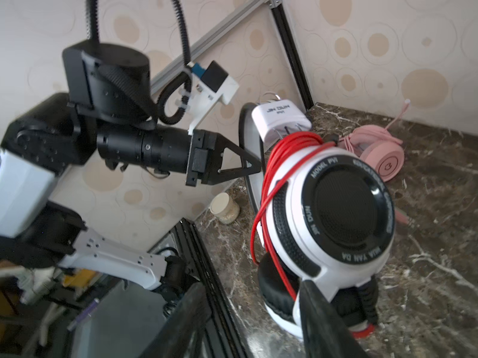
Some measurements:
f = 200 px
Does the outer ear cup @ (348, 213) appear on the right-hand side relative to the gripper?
yes
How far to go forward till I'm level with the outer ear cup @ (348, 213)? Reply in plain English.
The outer ear cup @ (348, 213): 4.2 centimetres.
